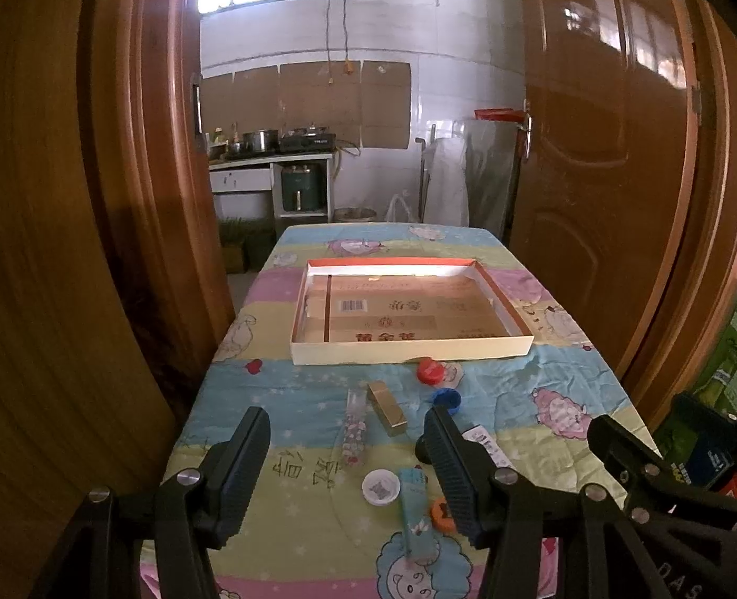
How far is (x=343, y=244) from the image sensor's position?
700mm

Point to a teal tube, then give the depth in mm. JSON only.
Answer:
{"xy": [414, 514], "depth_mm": 209}

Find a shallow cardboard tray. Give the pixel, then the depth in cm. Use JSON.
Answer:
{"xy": [413, 353], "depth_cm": 37.0}

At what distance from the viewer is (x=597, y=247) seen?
707 mm

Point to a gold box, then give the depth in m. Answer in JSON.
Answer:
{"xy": [387, 411], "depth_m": 0.297}

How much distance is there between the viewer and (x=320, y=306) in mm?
472

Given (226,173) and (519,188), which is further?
(226,173)

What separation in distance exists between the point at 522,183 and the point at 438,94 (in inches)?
49.39

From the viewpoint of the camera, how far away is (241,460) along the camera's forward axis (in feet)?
0.262

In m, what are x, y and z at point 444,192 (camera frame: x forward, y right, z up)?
(1.597, 0.396, 0.559)

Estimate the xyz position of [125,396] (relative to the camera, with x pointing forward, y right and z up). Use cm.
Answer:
(21.4, -21.2, -8.0)

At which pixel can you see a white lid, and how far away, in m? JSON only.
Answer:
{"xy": [381, 488], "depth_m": 0.237}

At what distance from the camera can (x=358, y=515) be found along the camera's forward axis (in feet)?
0.707

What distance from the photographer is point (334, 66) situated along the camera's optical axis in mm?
1821

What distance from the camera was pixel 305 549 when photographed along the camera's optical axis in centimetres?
18.7

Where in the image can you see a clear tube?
[354,431]

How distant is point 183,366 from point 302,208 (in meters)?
1.726

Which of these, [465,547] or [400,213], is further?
[400,213]

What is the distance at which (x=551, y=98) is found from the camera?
82.9 cm

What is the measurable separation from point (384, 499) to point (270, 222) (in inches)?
81.48

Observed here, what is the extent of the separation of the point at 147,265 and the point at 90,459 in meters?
0.198

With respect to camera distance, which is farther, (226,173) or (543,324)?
(226,173)
